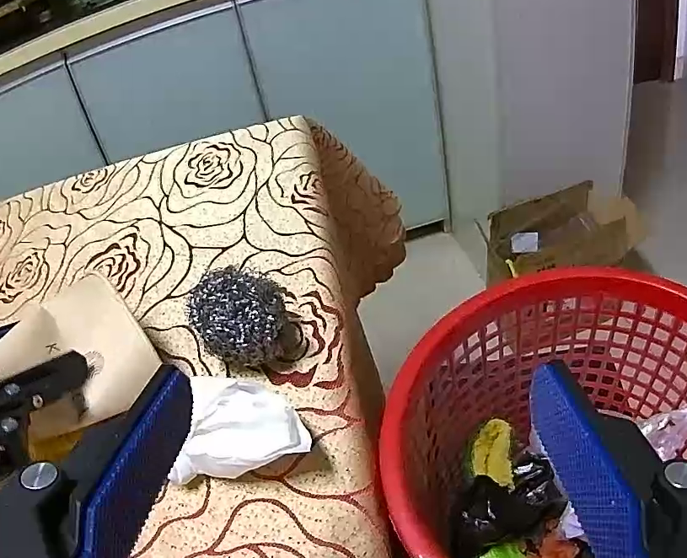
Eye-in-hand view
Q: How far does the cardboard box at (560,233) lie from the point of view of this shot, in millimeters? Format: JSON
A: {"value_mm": 983}
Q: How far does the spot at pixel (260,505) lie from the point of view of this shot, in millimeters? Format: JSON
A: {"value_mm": 208}
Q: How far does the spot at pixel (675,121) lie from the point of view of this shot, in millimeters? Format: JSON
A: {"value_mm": 1587}
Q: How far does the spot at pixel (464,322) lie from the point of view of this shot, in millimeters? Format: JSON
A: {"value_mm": 272}
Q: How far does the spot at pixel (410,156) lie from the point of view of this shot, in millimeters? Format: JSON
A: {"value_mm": 1191}
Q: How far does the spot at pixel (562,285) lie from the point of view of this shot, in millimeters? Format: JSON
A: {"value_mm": 279}
